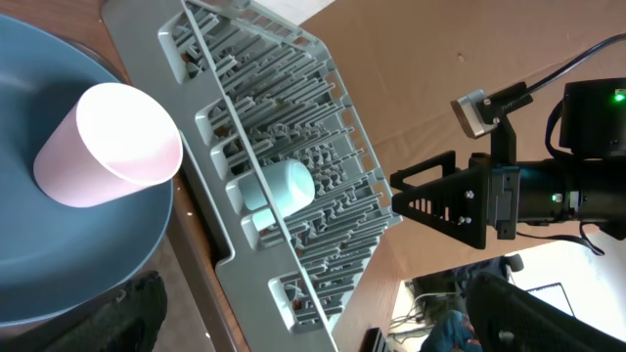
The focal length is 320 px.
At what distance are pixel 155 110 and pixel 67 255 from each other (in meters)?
0.124

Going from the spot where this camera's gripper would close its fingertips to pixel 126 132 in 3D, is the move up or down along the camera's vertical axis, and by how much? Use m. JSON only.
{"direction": "up", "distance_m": 0.067}

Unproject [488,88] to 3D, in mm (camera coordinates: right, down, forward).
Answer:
(440, -224, 802)

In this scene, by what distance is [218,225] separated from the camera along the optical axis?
339mm

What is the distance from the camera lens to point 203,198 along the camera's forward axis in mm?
344

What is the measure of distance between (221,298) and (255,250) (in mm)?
71

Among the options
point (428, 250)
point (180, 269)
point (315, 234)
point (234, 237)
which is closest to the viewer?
point (180, 269)

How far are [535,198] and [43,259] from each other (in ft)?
1.270

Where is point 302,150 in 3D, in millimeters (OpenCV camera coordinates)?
(-25, -51, 617)

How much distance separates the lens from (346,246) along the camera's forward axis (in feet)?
1.996

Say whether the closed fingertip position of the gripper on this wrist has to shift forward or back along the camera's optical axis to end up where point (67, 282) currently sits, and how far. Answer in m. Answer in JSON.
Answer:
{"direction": "forward", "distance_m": 0.114}

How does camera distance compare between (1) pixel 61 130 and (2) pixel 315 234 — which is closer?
(1) pixel 61 130

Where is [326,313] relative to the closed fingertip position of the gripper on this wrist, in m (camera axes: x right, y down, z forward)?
(0.014, 0.135, 0.296)

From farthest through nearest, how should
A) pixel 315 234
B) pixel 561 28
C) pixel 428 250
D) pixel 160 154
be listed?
1. pixel 428 250
2. pixel 561 28
3. pixel 315 234
4. pixel 160 154

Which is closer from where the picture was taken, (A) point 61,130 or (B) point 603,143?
(A) point 61,130

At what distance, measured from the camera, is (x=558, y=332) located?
2.43 inches

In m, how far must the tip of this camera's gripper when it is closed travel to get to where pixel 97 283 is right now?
0.189

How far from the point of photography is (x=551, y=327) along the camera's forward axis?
6.4 cm

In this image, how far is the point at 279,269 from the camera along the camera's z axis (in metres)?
0.325

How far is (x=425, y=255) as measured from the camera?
931 millimetres

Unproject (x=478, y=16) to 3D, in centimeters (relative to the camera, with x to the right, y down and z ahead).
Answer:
(40.3, -39.6, 77.6)

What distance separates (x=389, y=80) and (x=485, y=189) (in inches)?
27.12

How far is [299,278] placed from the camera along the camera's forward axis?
319mm

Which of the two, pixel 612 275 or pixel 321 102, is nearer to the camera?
pixel 321 102

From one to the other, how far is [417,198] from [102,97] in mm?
250

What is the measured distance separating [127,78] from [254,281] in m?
0.258

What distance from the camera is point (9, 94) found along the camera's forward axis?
0.235 meters
